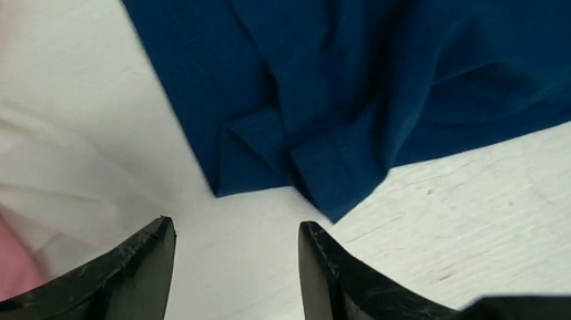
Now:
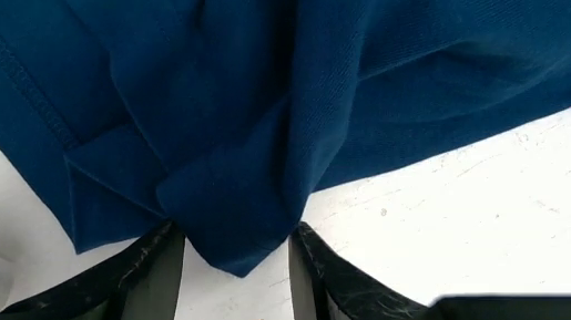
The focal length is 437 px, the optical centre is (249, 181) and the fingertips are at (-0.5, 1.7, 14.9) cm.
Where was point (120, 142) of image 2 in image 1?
[264, 119]
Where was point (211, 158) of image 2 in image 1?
[331, 134]
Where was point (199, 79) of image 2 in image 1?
[321, 80]
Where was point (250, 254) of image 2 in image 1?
[345, 205]
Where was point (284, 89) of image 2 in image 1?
[376, 92]
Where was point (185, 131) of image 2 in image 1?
[309, 113]
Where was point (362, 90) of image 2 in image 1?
[431, 91]
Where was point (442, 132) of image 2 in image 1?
[472, 134]
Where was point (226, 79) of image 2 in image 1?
[338, 82]
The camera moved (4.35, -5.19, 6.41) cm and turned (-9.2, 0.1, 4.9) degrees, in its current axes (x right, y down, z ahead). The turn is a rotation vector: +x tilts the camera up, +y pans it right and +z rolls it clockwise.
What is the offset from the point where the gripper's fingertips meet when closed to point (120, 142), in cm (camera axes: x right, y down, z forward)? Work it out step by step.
In image 1: (264, 119)
Lens distortion: small
Without the rotation = (264, 119) rotated by (9.2, -0.1, -4.9) degrees = (255, 44)
Shift in x = 255 - 120 = 135 px
Pixels from centre = 255 - 249 = 6 px
Depth = (focal length · move right - pixels from centre · move ahead) / shift = (437 · 4.35 - 6 · 6.41) / 135 = (1900.95 - 38.46) / 135 = 1862.49 / 135 = 13.8 cm
Right of the camera = (x - centre x) · depth / focal length = (120 - 249) · 13.8 / 437 = -4.1 cm
Down from the camera = (y - centre y) · depth / focal length = (142 - 181) · 13.8 / 437 = -1.2 cm
From the fingertips = (right, down, depth) - fingertips = (-4.1, -1.2, 13.8) - (-0.5, 1.7, 14.9) = (-3.6, -2.9, -1.1) cm
If I closed now, would that point be between the fingertips? no
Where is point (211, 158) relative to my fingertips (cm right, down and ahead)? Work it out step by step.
In image 1: (331, 134)
Lens distortion: small
Without the rotation = (331, 134) rotated by (9.2, -0.1, -4.9) degrees = (325, 54)
Shift in x = 325 - 211 = 114 px
Pixels from centre = 325 - 249 = 76 px
Depth = (focal length · move right - pixels from centre · move ahead) / shift = (437 · 4.35 - 76 · 6.41) / 114 = (1900.95 - 487.16) / 114 = 1413.79 / 114 = 12.4 cm
Right of the camera = (x - centre x) · depth / focal length = (211 - 249) · 12.4 / 437 = -1.1 cm
Down from the camera = (y - centre y) · depth / focal length = (158 - 181) · 12.4 / 437 = -0.7 cm
From the fingertips = (right, down, depth) - fingertips = (-1.1, -0.7, 12.4) - (-0.5, 1.7, 14.9) = (-0.6, -2.4, -2.5) cm
If I closed now, would that point be between the fingertips? no
